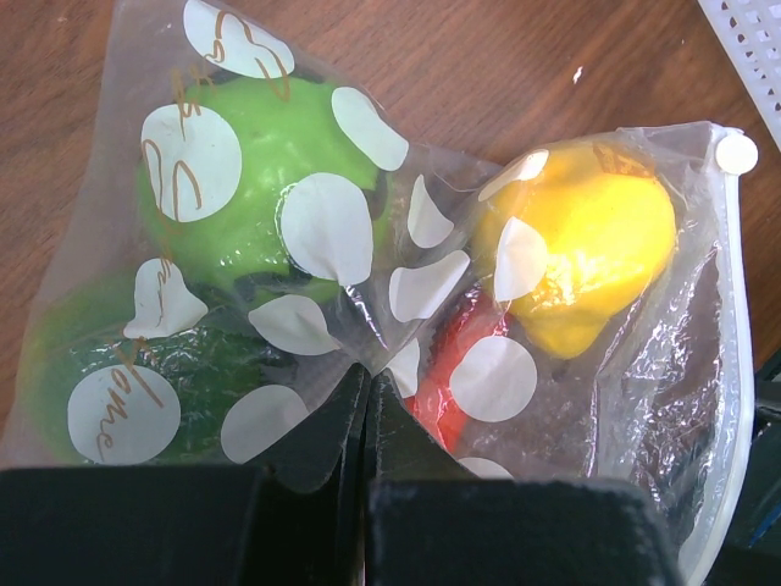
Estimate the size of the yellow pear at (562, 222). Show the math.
Real size ~ 6.5 cm
Edge pixels: (507, 167), (638, 297)
Size in pixels = sqrt((638 - 507)**2 + (297 - 167)**2) = 185 px
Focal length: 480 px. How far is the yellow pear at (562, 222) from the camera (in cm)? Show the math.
Depth = focal length * real size / size in pixels = 480 * 6.5 / 185 = 16.9 cm
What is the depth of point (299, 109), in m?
0.124
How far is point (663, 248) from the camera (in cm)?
16.7
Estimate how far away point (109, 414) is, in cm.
12.1
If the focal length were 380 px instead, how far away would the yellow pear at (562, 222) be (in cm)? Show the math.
Depth = focal length * real size / size in pixels = 380 * 6.5 / 185 = 13.4 cm
